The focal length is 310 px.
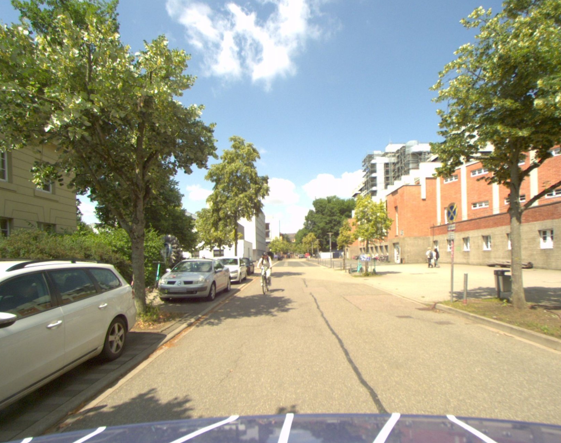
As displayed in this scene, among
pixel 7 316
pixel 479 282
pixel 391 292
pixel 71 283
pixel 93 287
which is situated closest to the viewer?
pixel 7 316

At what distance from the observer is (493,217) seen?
2436cm

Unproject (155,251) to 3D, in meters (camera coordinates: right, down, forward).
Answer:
(-6.22, 1.58, 15.93)

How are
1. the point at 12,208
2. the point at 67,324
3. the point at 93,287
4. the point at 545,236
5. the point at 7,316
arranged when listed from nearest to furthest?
1. the point at 7,316
2. the point at 67,324
3. the point at 93,287
4. the point at 12,208
5. the point at 545,236

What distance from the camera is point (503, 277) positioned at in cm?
873

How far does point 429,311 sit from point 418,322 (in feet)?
5.37

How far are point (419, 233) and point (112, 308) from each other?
118ft

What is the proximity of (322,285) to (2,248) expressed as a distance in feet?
41.9

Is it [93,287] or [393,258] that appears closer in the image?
[93,287]

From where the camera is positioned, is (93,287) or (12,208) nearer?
(93,287)

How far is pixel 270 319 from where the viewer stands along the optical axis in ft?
26.5

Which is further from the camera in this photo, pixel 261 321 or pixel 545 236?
pixel 545 236

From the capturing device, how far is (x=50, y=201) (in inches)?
664

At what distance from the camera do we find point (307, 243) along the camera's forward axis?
3111 inches

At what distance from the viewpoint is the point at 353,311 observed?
9.16 m

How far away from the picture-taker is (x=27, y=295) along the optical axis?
3.29 m

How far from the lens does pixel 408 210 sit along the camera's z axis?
117ft

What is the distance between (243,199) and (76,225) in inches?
384

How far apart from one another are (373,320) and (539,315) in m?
3.85

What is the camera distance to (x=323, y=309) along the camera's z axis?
9645 millimetres

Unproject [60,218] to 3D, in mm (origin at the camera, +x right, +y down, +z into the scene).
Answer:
(-11802, -77, 17503)

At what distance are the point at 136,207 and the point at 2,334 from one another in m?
4.65

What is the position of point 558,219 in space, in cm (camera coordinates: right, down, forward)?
(1675, -10, 1836)
